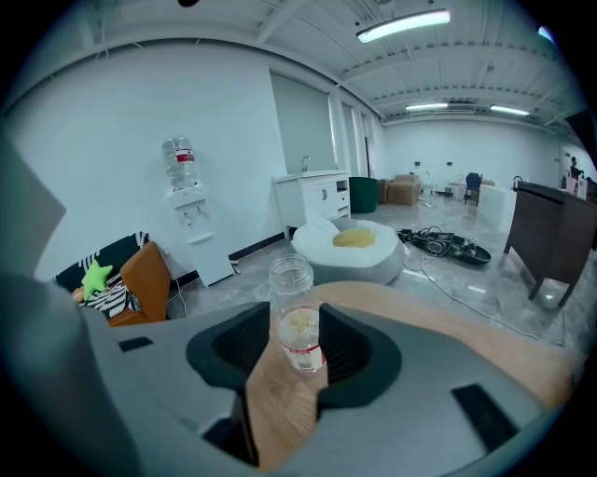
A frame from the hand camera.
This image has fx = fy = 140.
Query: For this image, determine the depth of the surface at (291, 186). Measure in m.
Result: Maybe 1.444m.
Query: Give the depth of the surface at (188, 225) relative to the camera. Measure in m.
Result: 0.936m.
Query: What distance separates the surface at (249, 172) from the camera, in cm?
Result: Looks like 141.5cm.
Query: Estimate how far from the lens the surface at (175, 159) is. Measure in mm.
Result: The depth is 777mm.
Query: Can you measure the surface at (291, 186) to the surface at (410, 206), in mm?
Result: Straight line: 2713mm.
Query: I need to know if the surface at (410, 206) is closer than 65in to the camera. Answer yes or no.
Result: no
